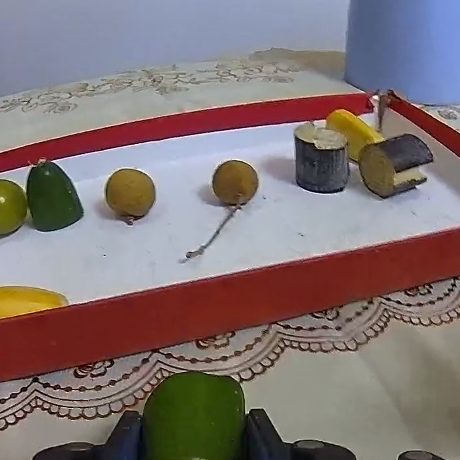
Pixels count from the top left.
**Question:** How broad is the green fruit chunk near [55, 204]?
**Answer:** about 2.9 cm

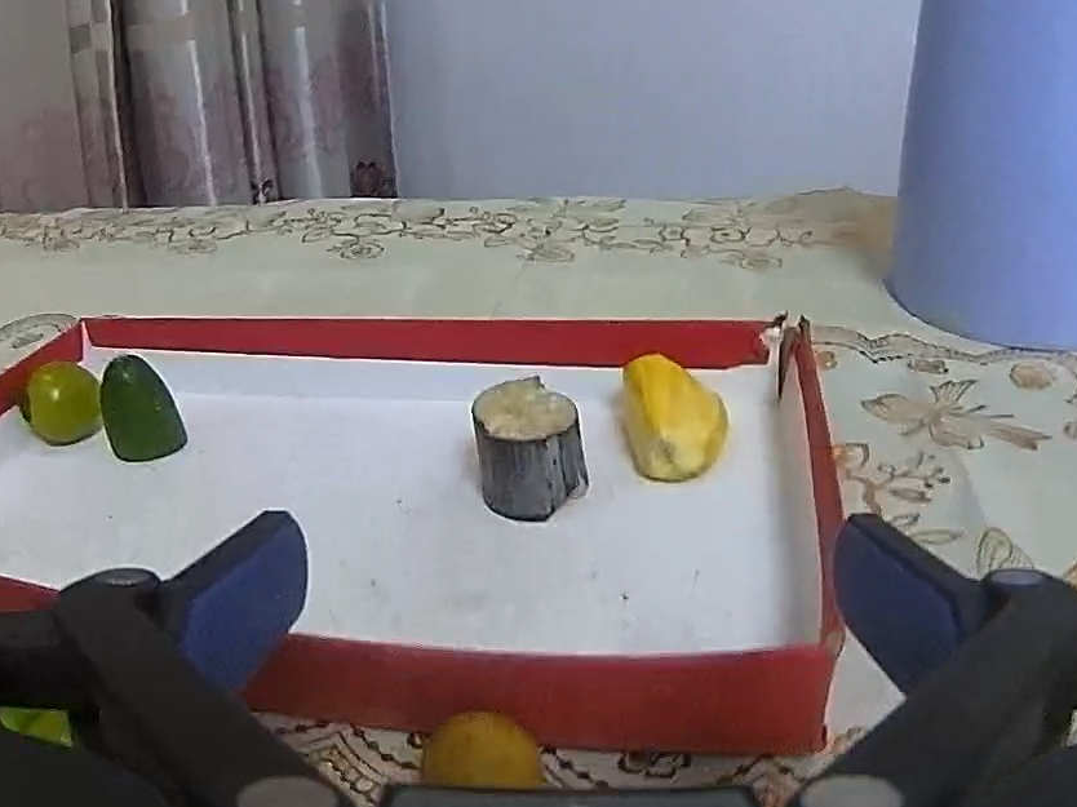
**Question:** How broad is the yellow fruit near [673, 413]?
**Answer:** about 3.6 cm

